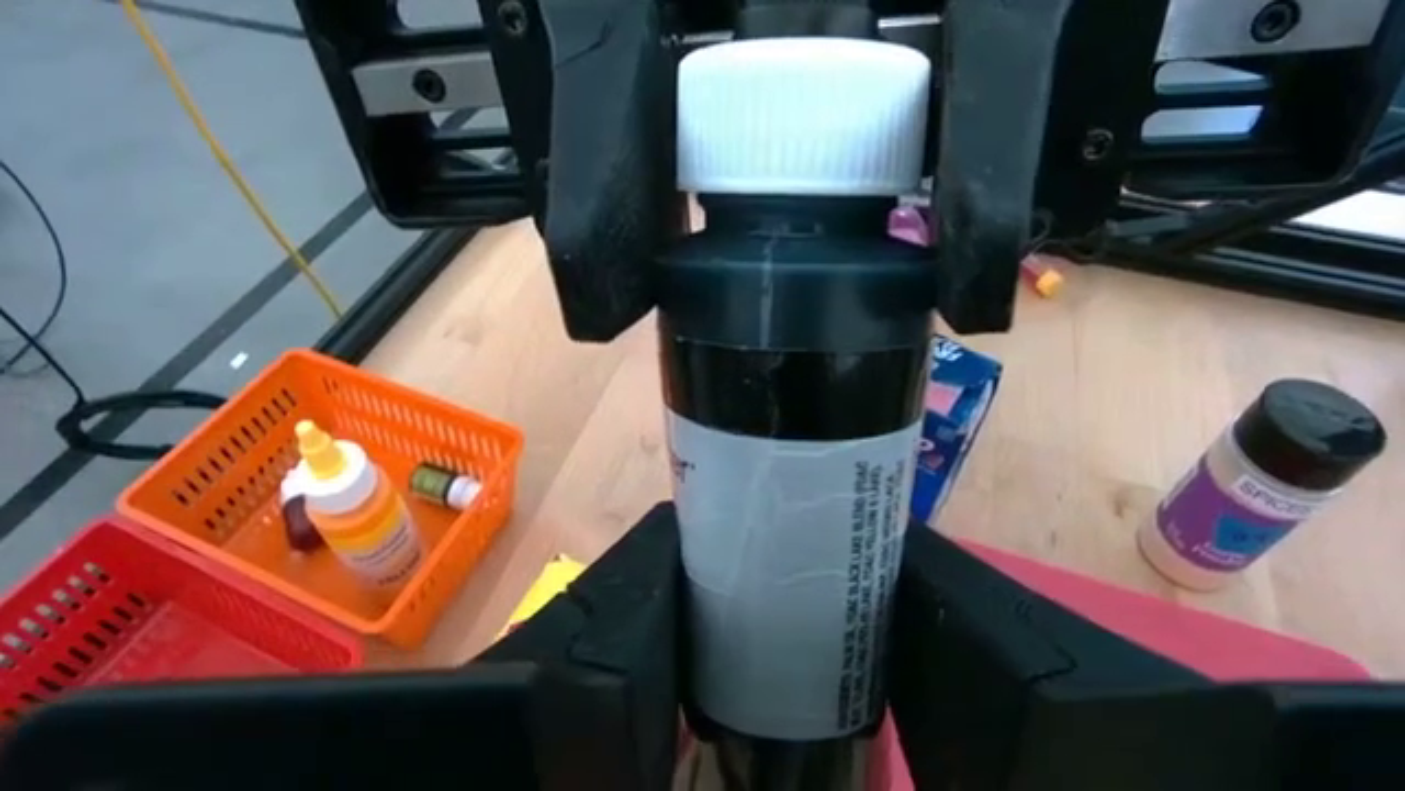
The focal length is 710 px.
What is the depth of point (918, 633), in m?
0.082
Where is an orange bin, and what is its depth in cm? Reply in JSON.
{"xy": [242, 449], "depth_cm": 36.1}
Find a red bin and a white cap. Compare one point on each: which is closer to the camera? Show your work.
Red bin: pixel (132, 638), depth ≈ 32.8 cm
White cap: pixel (800, 115), depth ≈ 6.7 cm
Depths: 6.7 < 32.8
Closer to the camera: white cap
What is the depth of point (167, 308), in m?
1.670
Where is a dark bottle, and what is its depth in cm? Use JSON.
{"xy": [793, 440], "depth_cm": 7.2}
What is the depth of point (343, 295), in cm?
170.3
